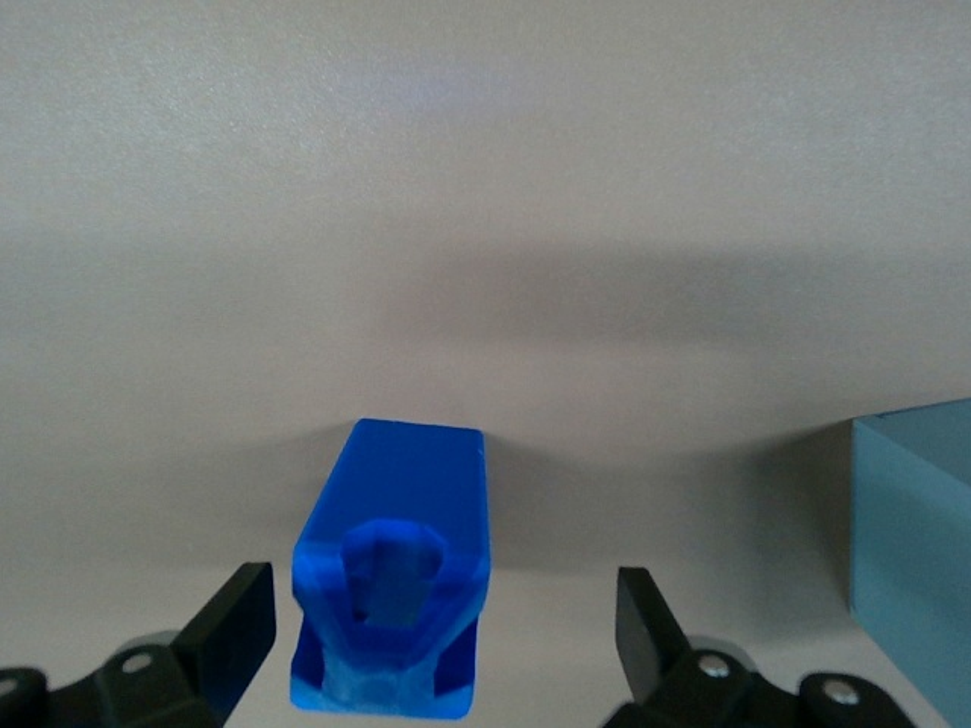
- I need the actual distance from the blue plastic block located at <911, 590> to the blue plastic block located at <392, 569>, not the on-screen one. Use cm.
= 18.1
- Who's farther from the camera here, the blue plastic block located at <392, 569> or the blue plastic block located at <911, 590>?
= blue plastic block located at <911, 590>
